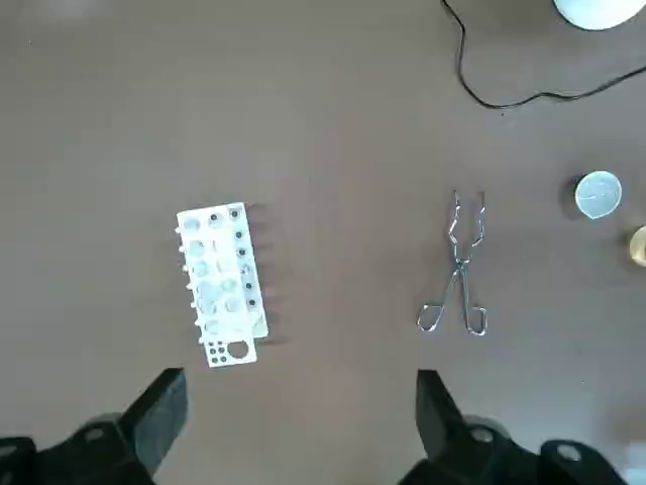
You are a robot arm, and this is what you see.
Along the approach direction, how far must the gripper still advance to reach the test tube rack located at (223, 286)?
~37.8 cm
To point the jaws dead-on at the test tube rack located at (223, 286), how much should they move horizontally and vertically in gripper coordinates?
Left: 13.7 cm, down: 5.1 cm
